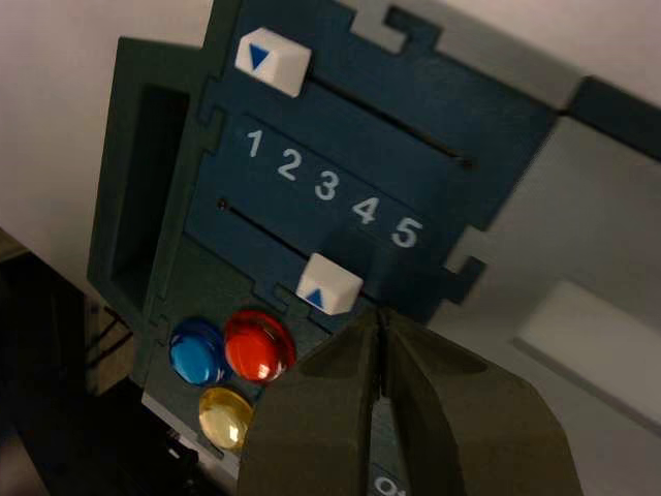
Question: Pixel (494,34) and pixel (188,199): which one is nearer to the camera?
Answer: pixel (494,34)

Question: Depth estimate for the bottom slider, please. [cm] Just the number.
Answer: 14.0

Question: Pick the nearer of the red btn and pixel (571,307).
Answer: pixel (571,307)

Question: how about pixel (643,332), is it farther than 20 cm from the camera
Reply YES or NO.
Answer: NO.

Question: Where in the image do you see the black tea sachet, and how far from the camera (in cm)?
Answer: Not in the image.

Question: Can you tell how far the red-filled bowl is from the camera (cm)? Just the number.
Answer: Not in frame.

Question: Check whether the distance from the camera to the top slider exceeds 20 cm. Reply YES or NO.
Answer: NO.

